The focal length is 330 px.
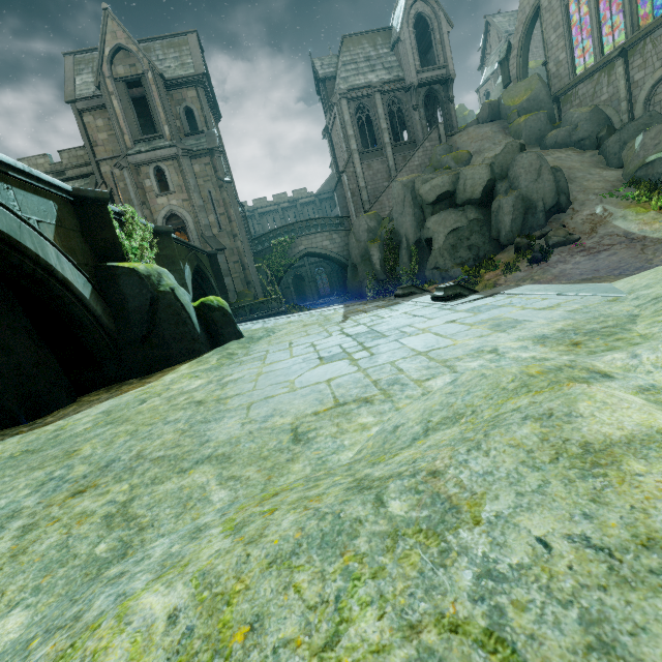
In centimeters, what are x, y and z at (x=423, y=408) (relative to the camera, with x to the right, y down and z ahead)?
(65, 54, 232)

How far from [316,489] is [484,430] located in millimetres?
907

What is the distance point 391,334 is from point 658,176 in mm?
20325

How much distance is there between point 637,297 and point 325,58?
1658 inches

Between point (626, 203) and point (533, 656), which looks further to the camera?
point (626, 203)

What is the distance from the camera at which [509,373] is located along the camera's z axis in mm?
2316

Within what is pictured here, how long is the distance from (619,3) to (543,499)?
139 ft

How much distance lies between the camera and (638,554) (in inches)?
31.9

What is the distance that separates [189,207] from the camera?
24.3 metres

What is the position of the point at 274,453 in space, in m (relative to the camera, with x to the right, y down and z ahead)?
(-0.47, 1.02, 2.76)

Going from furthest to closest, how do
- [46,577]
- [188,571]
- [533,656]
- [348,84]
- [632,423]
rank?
[348,84]
[46,577]
[188,571]
[632,423]
[533,656]

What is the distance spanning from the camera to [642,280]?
4.80 meters

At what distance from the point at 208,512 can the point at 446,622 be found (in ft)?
5.94

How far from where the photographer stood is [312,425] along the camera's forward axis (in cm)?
311

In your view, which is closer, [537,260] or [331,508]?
[331,508]

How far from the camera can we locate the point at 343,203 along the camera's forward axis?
38.6 m

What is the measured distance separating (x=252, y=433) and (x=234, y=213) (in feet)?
79.4

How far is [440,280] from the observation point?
20.2m

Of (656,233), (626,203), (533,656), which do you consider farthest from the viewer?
(626,203)

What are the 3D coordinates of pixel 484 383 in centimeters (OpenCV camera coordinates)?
(95, 32, 204)

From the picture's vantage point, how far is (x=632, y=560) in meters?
0.81

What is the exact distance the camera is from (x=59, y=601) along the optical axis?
1763 mm

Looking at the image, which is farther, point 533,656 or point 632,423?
point 632,423
